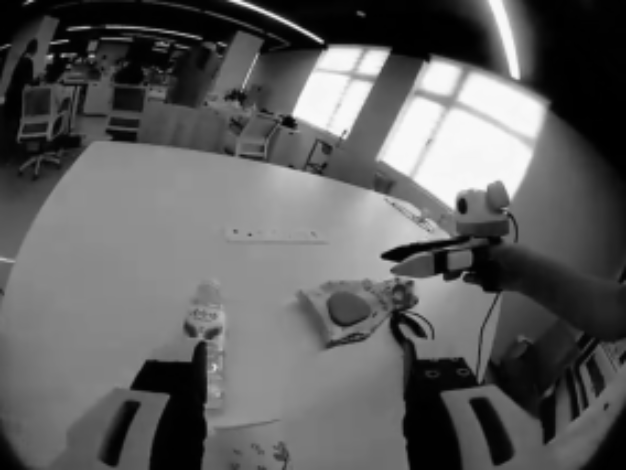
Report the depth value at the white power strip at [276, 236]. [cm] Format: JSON {"result_cm": 55.6}
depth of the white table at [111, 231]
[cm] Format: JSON {"result_cm": 30.9}
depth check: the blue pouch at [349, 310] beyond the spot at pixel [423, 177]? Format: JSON {"result": false}
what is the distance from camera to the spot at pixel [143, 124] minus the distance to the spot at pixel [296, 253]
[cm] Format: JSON {"result_cm": 19.1}
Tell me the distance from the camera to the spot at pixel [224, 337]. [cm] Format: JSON {"result_cm": 23.1}
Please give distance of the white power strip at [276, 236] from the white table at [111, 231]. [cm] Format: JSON {"result_cm": 37.5}
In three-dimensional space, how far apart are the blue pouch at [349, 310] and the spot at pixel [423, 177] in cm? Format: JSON {"result_cm": 254.1}
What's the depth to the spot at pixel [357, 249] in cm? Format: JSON {"result_cm": 69.9}
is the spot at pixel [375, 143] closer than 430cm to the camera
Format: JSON {"result": true}
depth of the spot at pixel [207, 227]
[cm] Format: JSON {"result_cm": 46.4}
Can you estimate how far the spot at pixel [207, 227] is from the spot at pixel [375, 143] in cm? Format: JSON {"result_cm": 294.3}
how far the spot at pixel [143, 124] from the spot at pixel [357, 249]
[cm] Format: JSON {"result_cm": 100.6}
